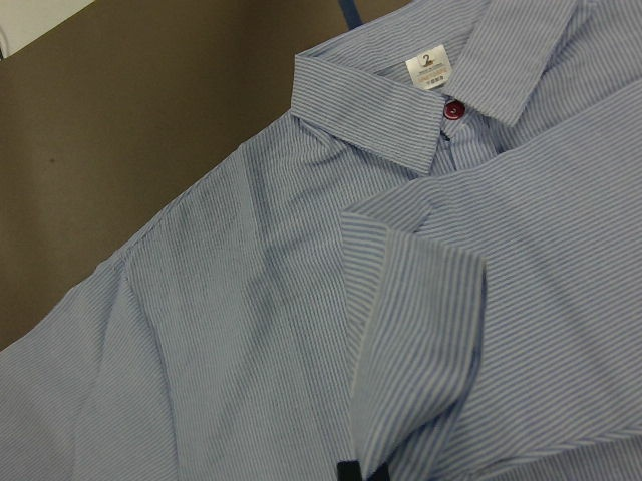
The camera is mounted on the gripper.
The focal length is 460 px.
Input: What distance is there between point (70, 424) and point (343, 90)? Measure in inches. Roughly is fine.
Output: 13
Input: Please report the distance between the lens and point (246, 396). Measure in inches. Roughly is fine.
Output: 12
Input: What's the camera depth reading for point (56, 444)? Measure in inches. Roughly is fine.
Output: 14
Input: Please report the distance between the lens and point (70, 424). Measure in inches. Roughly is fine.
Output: 14
